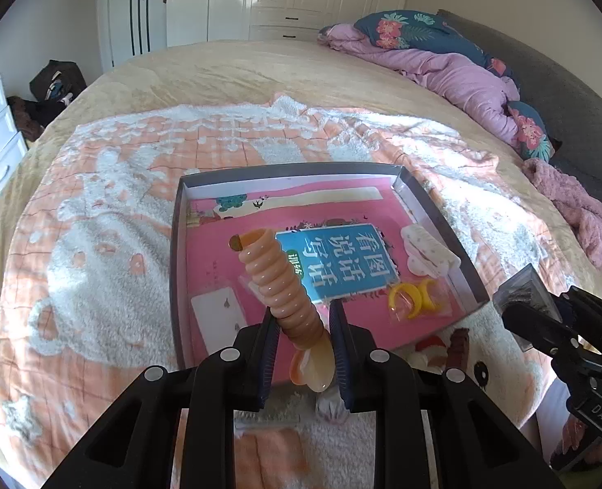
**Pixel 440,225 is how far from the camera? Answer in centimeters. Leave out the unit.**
28.7

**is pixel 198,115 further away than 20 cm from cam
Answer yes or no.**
yes

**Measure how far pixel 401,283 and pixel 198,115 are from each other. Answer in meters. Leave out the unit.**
0.456

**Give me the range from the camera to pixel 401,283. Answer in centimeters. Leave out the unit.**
23.8

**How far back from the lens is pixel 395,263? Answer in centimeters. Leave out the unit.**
27.1

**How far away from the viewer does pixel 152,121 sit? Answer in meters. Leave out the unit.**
0.402

